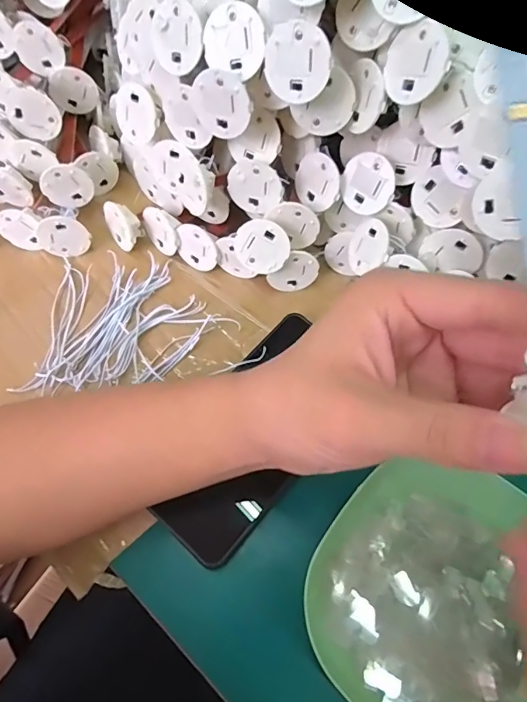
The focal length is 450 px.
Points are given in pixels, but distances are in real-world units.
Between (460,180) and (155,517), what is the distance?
10.91 inches

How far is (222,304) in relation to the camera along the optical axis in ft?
1.15

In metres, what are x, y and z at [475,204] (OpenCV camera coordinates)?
(0.119, -0.082, 0.254)

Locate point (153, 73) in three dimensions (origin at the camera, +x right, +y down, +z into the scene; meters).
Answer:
(-0.073, -0.186, 0.303)

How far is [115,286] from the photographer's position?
0.35m

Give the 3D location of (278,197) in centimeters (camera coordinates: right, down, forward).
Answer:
(1.1, -10.6, 31.3)

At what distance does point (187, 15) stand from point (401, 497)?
12.38 inches

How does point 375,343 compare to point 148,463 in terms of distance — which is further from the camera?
point 148,463

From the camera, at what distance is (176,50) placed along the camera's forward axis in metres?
0.28

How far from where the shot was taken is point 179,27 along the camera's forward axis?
27.0 cm

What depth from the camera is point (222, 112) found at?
0.28 meters

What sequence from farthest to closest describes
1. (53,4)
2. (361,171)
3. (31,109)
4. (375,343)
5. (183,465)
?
(53,4) → (31,109) → (361,171) → (183,465) → (375,343)

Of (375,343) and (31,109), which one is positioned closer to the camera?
(375,343)

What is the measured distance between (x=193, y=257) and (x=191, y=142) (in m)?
0.08

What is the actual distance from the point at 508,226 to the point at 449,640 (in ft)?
0.74

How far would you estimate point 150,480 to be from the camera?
217mm

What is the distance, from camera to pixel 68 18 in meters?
0.41

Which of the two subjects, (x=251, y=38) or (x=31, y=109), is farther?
(x=31, y=109)

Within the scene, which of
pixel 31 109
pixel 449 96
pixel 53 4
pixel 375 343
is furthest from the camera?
pixel 53 4

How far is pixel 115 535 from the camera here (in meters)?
0.27

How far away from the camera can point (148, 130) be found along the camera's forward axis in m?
0.32

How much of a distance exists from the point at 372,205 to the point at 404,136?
0.148ft

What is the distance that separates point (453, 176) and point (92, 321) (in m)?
0.27
